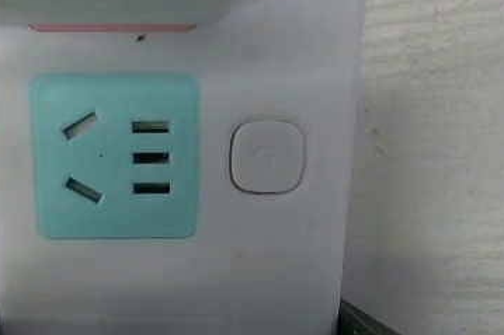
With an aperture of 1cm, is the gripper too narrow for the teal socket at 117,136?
yes
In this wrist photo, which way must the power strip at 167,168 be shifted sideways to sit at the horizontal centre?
right
